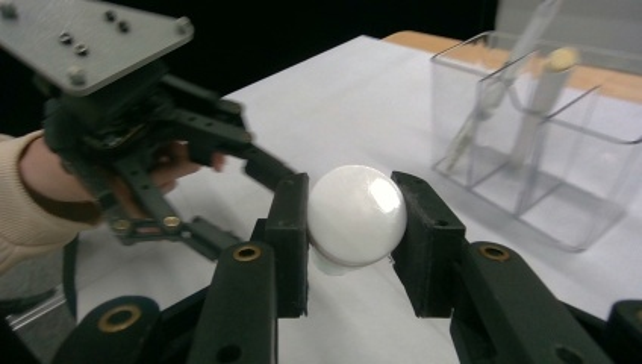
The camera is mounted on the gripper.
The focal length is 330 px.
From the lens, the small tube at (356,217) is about 87 mm away.
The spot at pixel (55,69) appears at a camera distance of 138 mm.
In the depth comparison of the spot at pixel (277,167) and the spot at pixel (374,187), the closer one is the spot at pixel (374,187).
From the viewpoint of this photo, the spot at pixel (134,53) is 156 mm away.
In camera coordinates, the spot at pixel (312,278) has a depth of 234 mm.
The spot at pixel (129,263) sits 281 mm from the camera.
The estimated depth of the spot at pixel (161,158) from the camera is 219 mm.
